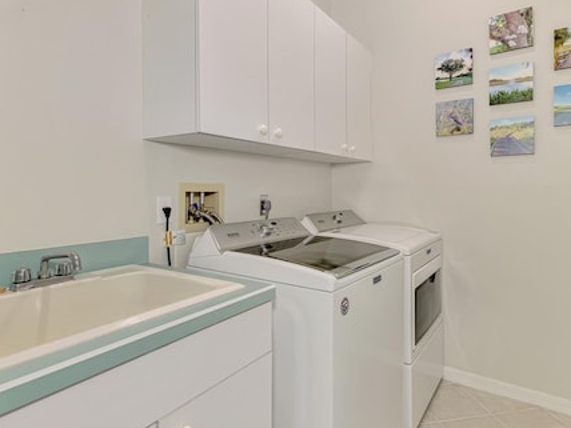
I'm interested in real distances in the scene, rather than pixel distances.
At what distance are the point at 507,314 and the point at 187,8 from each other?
2.37 m

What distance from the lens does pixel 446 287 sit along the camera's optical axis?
2.37 meters

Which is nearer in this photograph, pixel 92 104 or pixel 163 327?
pixel 163 327

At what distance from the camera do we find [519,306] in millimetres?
2131

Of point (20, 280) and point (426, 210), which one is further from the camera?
point (426, 210)

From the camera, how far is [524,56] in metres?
2.00

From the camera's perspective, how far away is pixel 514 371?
7.12 feet

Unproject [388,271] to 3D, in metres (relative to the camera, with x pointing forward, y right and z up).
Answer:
(1.62, 0.47, -0.25)

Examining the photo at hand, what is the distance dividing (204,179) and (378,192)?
4.44 feet

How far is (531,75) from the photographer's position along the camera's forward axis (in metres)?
1.97

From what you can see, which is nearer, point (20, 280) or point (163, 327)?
point (163, 327)

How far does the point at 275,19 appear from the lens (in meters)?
1.67

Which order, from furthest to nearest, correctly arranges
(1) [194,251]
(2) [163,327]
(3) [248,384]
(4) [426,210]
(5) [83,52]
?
(4) [426,210]
(1) [194,251]
(5) [83,52]
(3) [248,384]
(2) [163,327]

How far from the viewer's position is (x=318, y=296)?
50.3 inches

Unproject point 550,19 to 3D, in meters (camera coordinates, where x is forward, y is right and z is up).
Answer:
(1.91, 1.52, 1.11)

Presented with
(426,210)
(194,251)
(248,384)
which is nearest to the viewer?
(248,384)

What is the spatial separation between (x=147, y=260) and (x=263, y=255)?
0.49 m

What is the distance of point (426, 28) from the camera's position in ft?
7.65

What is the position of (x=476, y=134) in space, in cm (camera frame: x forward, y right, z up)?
(218, 121, 51)

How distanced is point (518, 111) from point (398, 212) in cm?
97

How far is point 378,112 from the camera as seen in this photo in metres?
2.57

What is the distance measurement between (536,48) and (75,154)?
95.3 inches

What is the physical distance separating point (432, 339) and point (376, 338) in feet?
2.72
